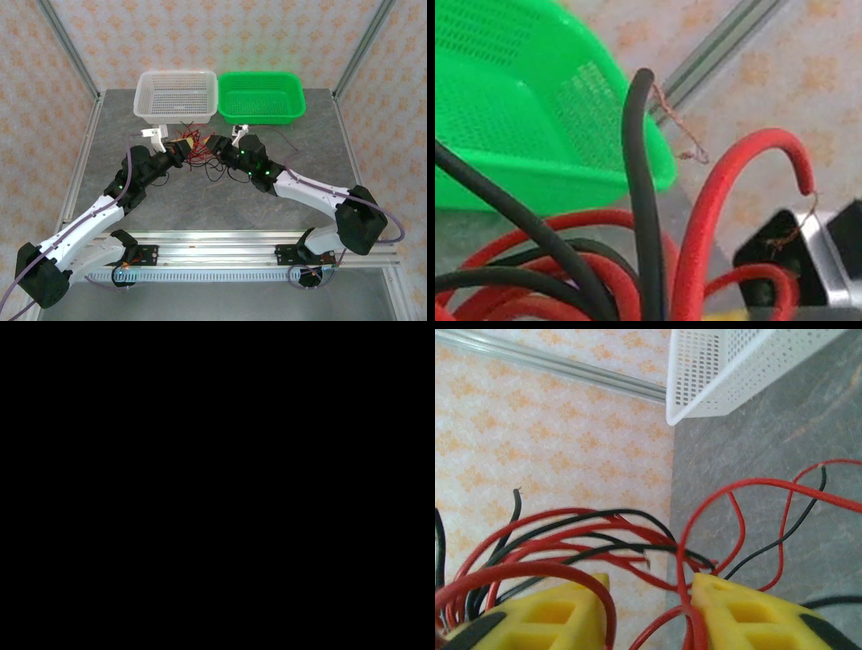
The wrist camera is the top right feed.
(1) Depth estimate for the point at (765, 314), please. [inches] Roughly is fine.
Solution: 6 in
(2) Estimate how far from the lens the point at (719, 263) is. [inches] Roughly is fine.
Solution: 31 in
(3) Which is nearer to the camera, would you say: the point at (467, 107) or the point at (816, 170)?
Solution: the point at (467, 107)
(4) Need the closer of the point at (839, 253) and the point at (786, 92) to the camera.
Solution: the point at (839, 253)
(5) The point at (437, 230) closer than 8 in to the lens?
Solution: no
